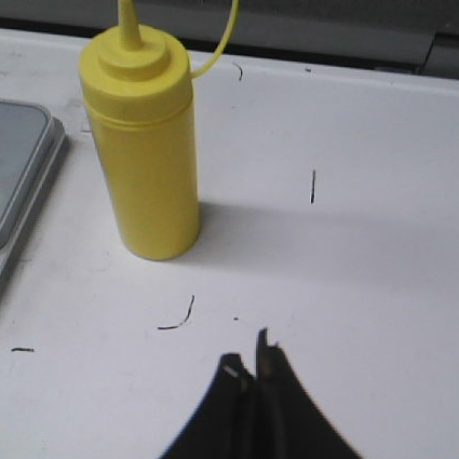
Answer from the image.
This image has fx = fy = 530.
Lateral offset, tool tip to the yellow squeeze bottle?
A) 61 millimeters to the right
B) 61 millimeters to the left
B
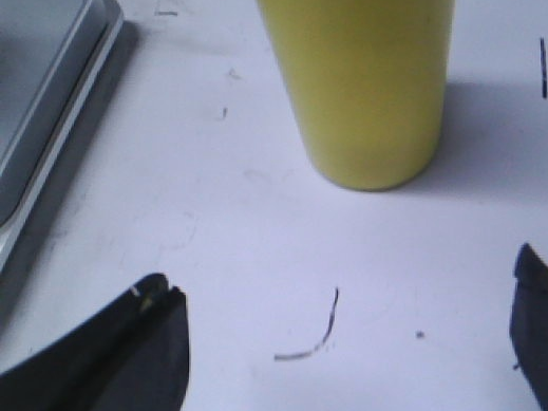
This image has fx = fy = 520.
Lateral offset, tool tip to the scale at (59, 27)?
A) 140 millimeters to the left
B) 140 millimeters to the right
A
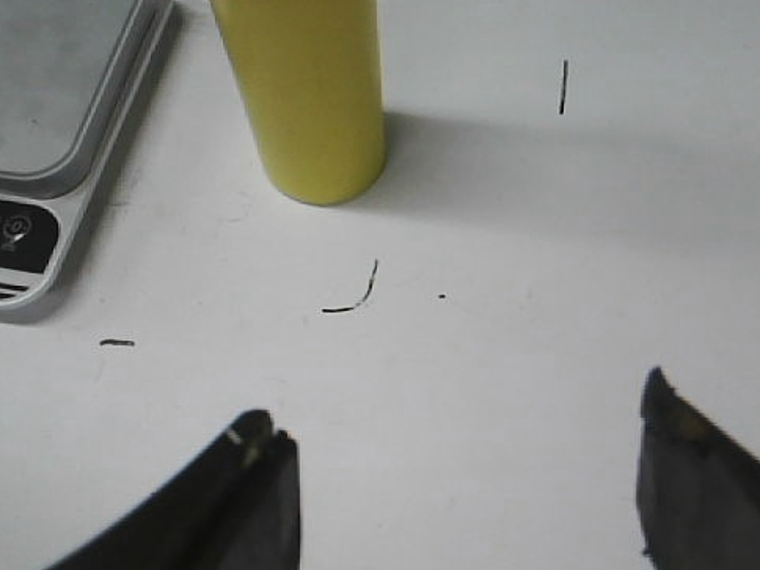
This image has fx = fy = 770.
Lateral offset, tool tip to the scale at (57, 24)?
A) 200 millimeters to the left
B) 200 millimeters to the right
A
